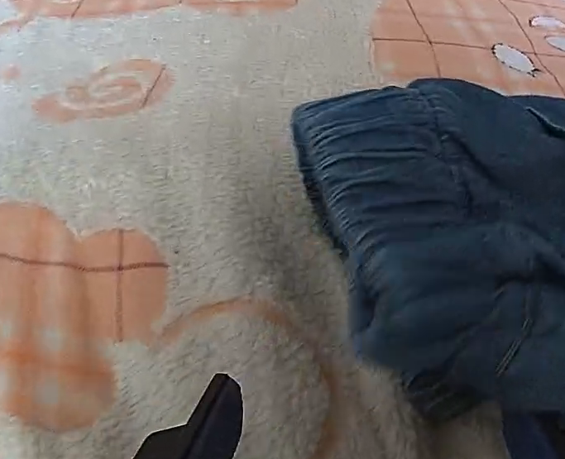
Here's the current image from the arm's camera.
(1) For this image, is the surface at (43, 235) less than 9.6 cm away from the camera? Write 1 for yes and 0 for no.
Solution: 0
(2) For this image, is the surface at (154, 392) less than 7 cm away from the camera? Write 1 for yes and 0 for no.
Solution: 0
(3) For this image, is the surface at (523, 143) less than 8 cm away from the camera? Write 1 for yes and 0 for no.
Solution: 0
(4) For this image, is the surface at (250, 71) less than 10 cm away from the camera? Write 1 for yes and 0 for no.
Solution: 0
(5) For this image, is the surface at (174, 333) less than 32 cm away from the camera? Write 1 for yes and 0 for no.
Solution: 1
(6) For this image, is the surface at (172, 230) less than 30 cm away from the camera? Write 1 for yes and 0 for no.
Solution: 1
